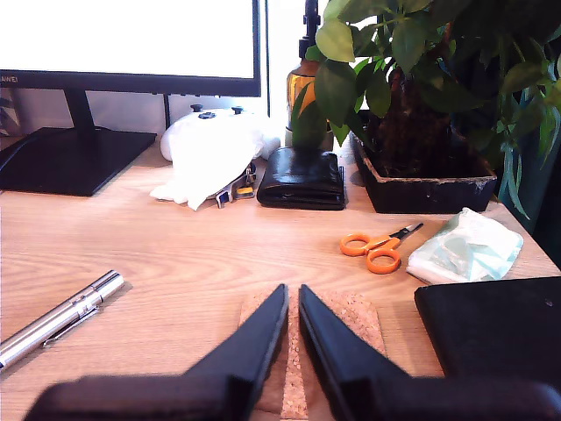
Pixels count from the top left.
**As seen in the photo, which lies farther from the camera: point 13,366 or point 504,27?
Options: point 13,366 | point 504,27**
point 504,27

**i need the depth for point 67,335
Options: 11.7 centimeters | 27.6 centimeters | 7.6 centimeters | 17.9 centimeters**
27.6 centimeters

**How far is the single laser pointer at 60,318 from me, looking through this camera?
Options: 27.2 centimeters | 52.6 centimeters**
27.2 centimeters

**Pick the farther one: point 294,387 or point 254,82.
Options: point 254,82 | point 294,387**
point 254,82

